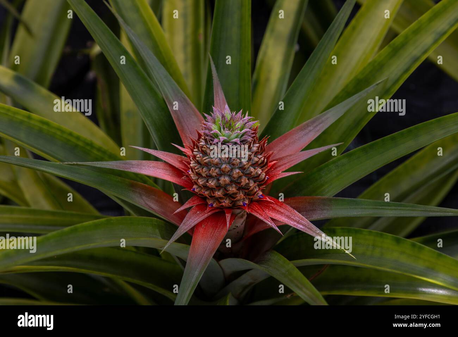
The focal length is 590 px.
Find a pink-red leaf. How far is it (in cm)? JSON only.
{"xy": [146, 169], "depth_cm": 70.7}
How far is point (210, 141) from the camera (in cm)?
71.0
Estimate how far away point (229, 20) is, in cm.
86.9
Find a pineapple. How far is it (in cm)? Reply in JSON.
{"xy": [229, 167], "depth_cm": 70.1}
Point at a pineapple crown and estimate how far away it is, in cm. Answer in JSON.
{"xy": [229, 126], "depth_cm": 71.9}
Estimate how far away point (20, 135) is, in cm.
77.6
